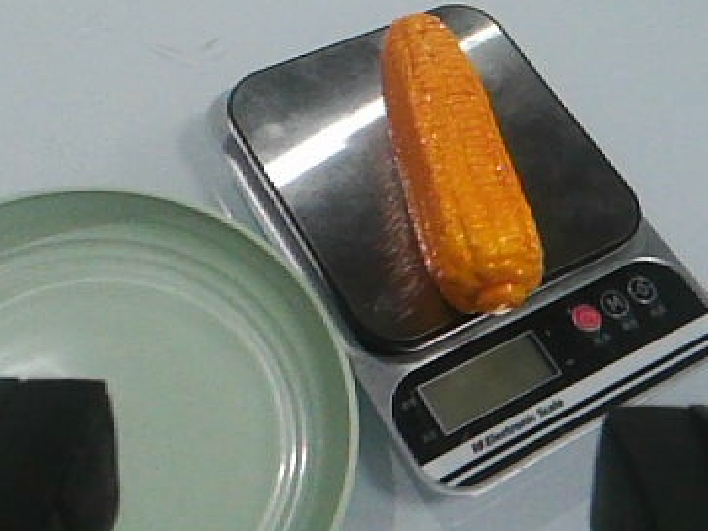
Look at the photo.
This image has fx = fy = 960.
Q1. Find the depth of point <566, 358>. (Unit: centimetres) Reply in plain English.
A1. Relative to the camera, point <566, 358> sits at a depth of 38 cm.

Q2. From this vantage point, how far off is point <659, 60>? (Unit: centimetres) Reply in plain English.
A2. The camera is separated from point <659, 60> by 49 cm.

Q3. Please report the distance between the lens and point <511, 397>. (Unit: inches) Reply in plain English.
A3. The estimated depth of point <511, 397> from the camera is 14 in.

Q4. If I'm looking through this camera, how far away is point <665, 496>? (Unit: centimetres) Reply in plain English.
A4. Point <665, 496> has a depth from the camera of 9 cm.

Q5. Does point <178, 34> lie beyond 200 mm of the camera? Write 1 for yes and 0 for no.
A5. 1

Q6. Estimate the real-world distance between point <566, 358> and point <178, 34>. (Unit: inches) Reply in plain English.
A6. The actual distance between point <566, 358> and point <178, 34> is close to 10 in.

